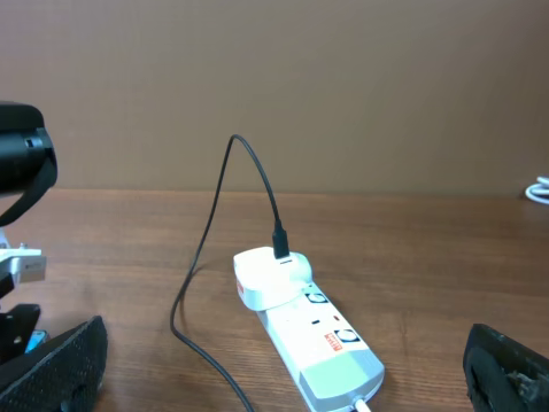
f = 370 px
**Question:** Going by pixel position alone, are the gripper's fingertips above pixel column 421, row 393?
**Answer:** yes

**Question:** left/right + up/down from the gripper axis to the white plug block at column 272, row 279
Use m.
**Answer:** left by 0.013 metres, then down by 0.130 metres

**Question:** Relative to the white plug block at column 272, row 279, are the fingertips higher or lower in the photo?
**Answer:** lower

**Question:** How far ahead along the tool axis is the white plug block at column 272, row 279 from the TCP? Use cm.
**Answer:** approx. 20.6 centimetres

